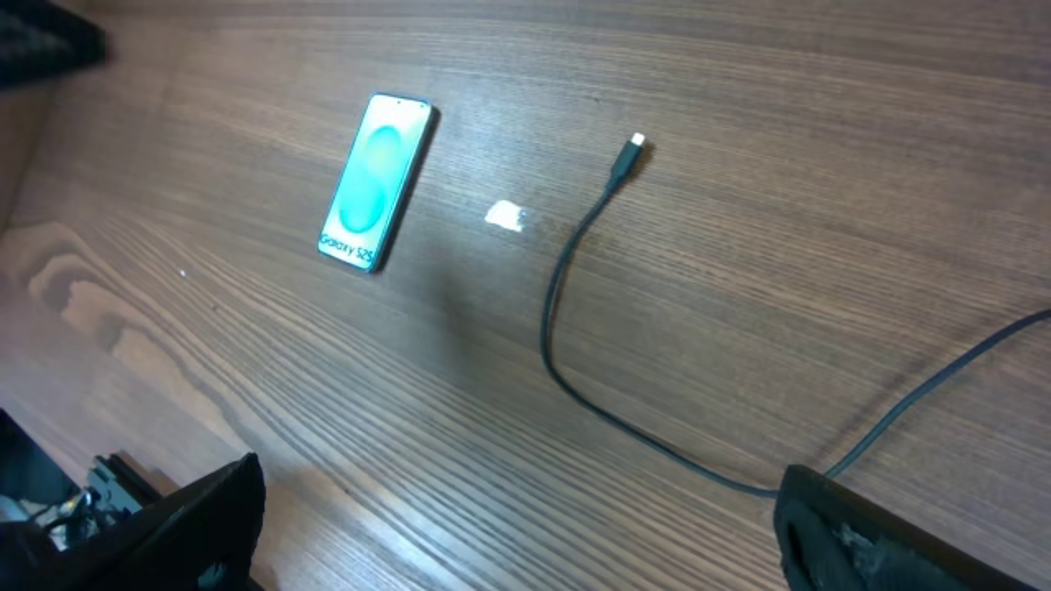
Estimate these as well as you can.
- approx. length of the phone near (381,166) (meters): 0.144
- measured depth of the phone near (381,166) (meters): 0.435
